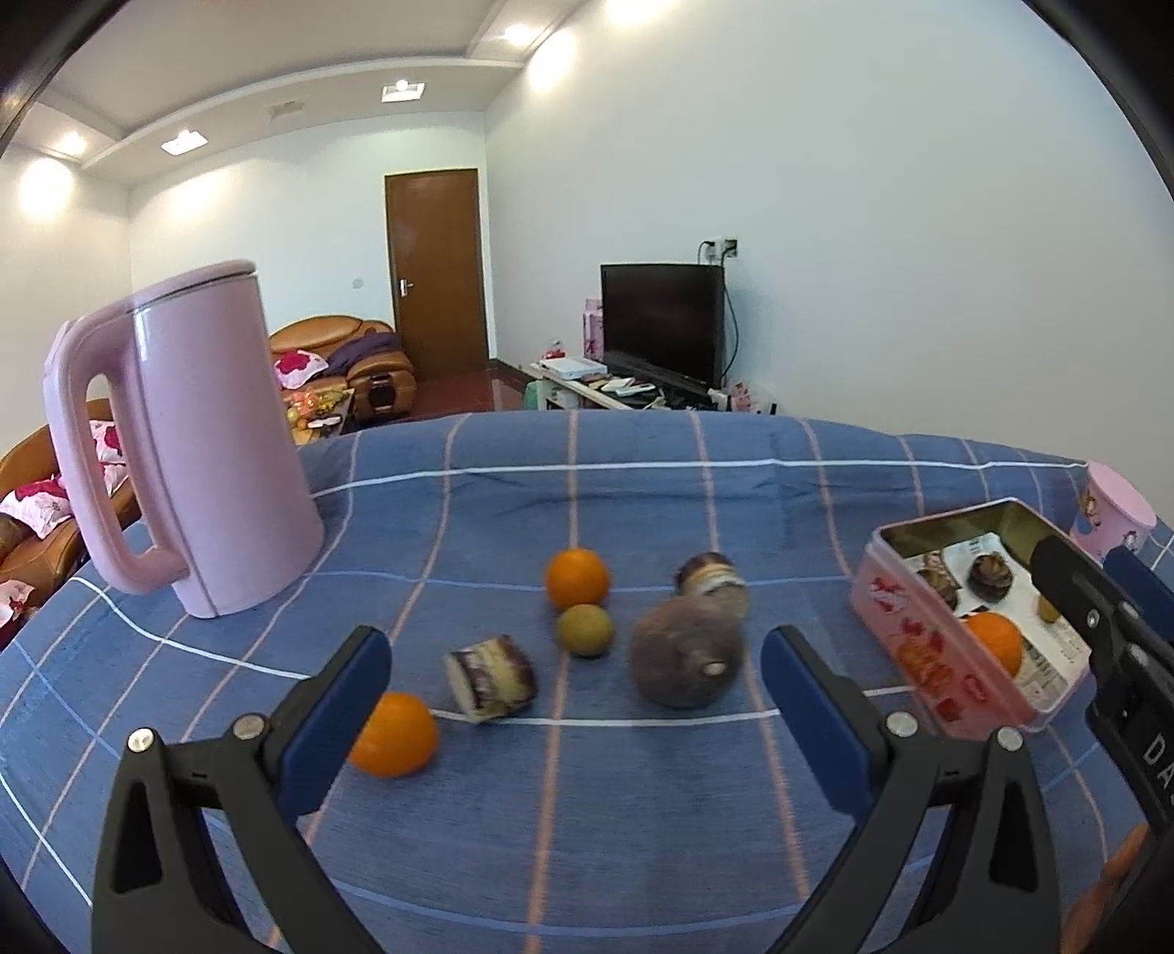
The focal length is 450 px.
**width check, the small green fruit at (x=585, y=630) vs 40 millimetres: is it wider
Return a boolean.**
False

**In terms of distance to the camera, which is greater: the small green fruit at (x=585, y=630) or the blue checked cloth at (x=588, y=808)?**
small green fruit

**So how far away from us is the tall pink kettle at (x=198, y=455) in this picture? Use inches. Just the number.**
7.6

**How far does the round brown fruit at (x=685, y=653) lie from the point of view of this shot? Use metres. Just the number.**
0.164

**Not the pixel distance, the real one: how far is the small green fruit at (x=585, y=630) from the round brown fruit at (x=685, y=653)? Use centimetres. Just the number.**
5.5

